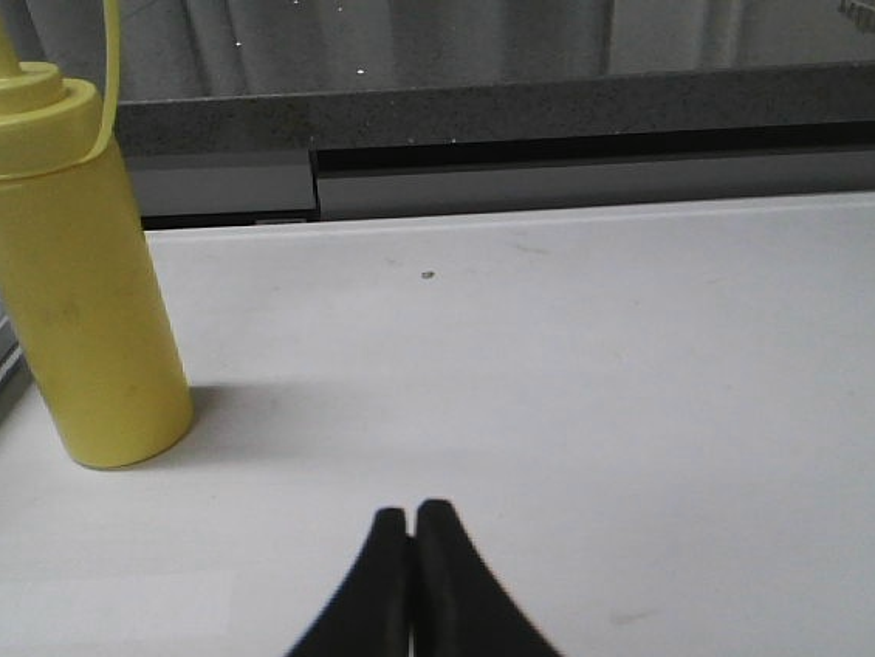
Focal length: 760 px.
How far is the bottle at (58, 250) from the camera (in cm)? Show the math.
Real size ≈ 17.4 cm
Endpoints: (24, 63), (99, 468)
Apparent size = sqrt((99 - 24)^2 + (468 - 63)^2) = 412 px
Depth = focal length * real size / apparent size = 760 * 17.4 / 412 = 32.1 cm
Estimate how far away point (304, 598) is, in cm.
29.1
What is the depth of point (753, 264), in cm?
48.2
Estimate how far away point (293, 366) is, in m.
0.422
